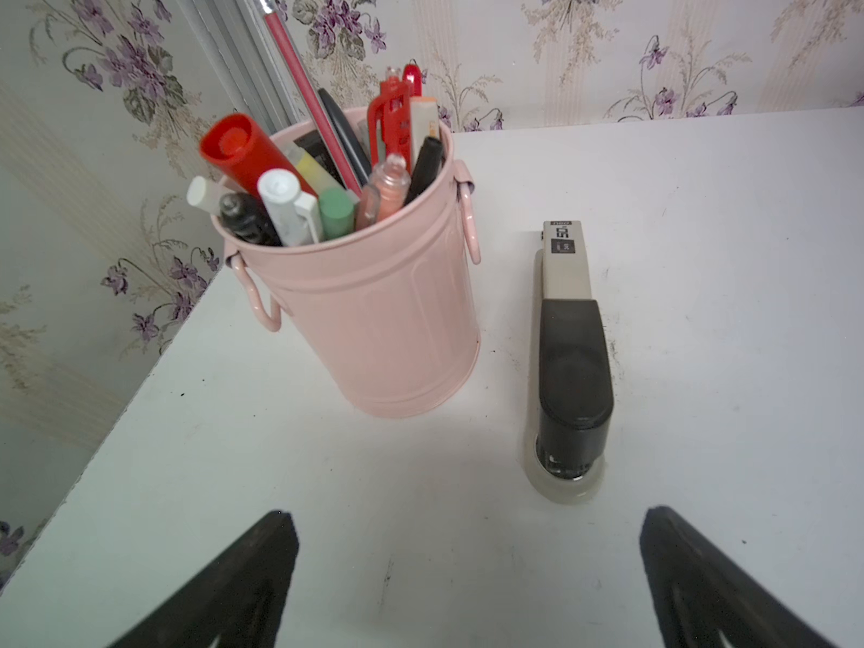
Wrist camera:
Tell me if the pink pen cup is further right than the fingers.
no
How far is it, along the gripper's heading, from the fingertips to the pink pen cup?
58 mm
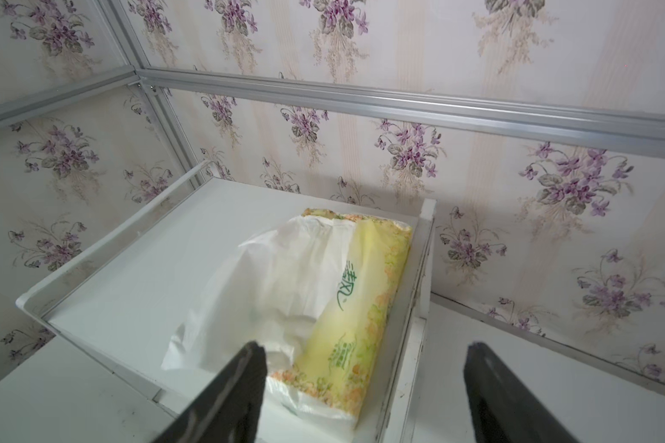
Tell me if the pale yellow tissue pack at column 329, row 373 is further right than the fingers.
no
How far is it, along the gripper's heading, from the fingertips to the pale yellow tissue pack?
31 mm
